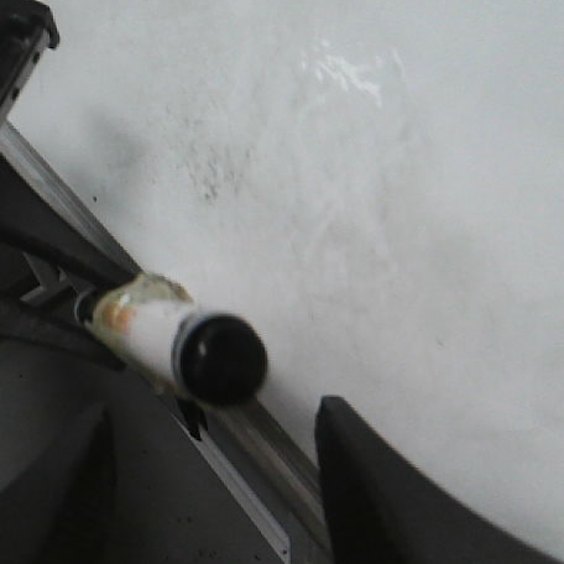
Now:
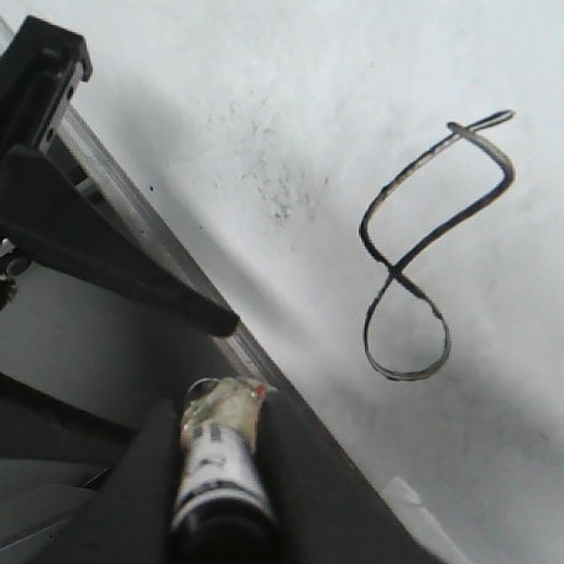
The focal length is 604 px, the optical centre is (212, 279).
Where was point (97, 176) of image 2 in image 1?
[45, 196]
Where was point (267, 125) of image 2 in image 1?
[197, 117]
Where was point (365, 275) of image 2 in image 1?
[283, 233]
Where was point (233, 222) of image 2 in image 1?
[168, 211]
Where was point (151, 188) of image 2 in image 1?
[94, 199]
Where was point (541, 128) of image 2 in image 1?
[409, 70]
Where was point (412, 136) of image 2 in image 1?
[313, 99]
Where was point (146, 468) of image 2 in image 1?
on the gripper
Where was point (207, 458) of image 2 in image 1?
moved
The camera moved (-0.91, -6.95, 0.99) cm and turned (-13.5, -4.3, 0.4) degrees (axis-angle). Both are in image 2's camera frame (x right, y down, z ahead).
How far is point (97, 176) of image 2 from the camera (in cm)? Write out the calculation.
Same point in image 1: (45, 196)
Lens distortion: small
Corrected for the turn = (45, 196) rotated by (13.5, 4.3, -0.4) degrees = (83, 47)
Disparity in y = 47 − 176 = -129 px
Pixels from centre = 47 − 279 = -232 px
Depth = (focal length × move down − pixels from centre × move ahead) / disparity = (604 × (-6.95) − (-232) × 0.99) / (-129) = (-4197.8 − (-229.68)) / (-129) = -3968.12 / (-129) = 30.8 cm
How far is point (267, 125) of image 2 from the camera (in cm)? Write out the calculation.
Same point in image 1: (197, 117)
Lens distortion: small
Corrected for the turn = (197, 117) rotated by (13.5, 4.3, -0.4) degrees = (242, -49)
Disparity in y = -49 − 125 = -174 px
Pixels from centre = -49 − 279 = -328 px
Depth = (focal length × move down − pixels from centre × move ahead) / disparity = (604 × (-6.95) − (-328) × 0.99) / (-174) = (-4197.8 − (-324.72)) / (-174) = -3873.08 / (-174) = 22.3 cm
